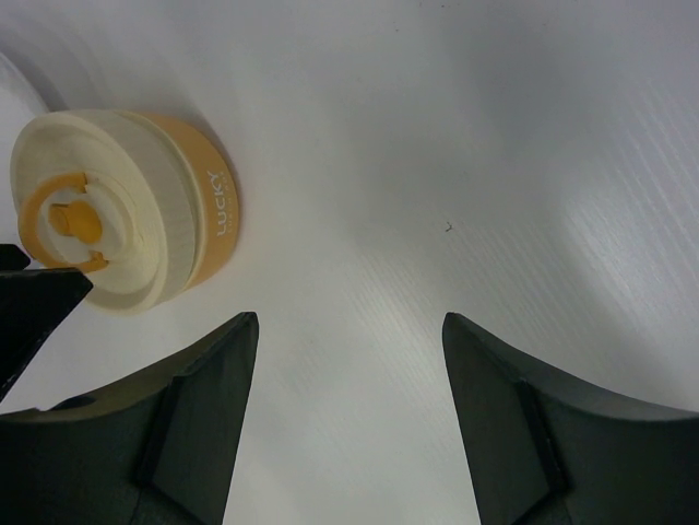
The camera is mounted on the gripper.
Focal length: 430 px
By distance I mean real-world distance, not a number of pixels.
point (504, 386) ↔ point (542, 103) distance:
16.2cm
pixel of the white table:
(492, 163)
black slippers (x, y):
Not in view
